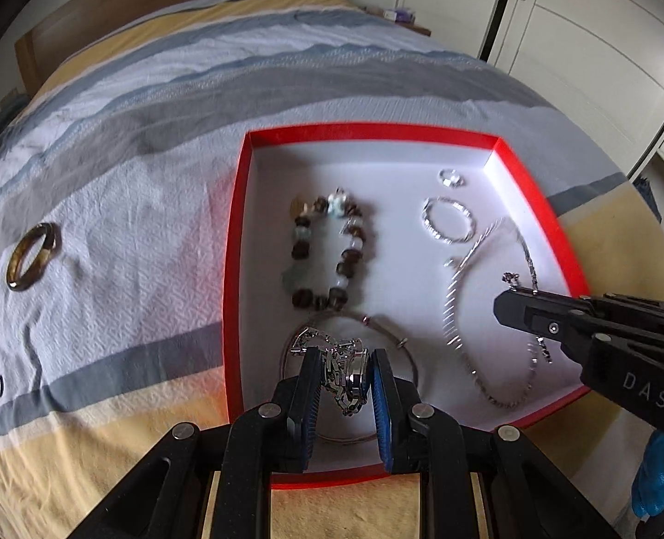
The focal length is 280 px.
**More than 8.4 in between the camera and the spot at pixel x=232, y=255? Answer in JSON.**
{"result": false}

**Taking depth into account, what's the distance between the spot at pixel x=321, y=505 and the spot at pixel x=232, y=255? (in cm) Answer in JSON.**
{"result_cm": 12}

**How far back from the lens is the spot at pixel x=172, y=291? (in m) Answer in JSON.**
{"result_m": 0.15}

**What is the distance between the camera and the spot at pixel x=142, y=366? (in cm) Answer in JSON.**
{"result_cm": 12}

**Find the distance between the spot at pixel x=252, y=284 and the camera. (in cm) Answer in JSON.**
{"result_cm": 15}

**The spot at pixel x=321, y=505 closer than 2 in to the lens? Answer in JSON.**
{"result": false}

